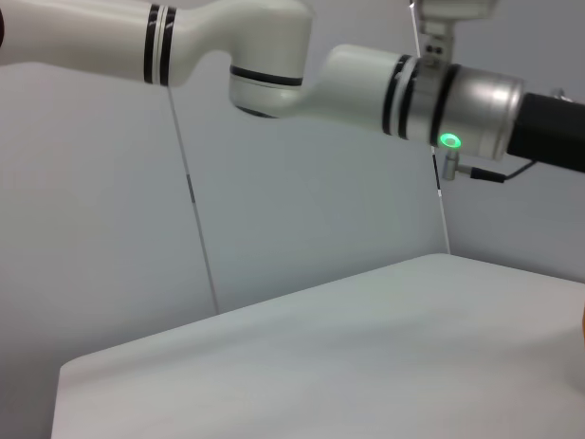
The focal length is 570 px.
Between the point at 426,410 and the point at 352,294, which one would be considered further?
the point at 352,294

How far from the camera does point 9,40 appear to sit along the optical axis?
1.482ft

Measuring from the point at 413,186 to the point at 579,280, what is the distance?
31.2 cm

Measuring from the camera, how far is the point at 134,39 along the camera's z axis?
0.457 metres

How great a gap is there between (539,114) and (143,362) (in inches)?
20.82

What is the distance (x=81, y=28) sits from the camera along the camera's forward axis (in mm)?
452

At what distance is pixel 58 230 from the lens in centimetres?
79.3

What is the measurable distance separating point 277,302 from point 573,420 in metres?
0.492

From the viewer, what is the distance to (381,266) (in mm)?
947

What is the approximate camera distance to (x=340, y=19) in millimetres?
883

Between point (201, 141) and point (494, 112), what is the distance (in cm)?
50.6

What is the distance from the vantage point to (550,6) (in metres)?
0.643

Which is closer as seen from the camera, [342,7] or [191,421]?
[191,421]

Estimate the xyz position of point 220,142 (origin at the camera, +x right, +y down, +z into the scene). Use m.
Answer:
(-0.106, -0.114, 0.850)

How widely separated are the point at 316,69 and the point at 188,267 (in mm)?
357

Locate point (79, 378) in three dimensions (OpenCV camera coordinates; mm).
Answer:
(-253, 190, 694)

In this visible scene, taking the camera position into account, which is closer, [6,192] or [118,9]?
[118,9]

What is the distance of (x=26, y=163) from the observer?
2.534 feet

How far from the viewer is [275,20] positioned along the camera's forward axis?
1.507 ft

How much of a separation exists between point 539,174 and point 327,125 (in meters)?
0.322

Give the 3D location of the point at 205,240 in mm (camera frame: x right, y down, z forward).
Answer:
(-130, 31, 858)
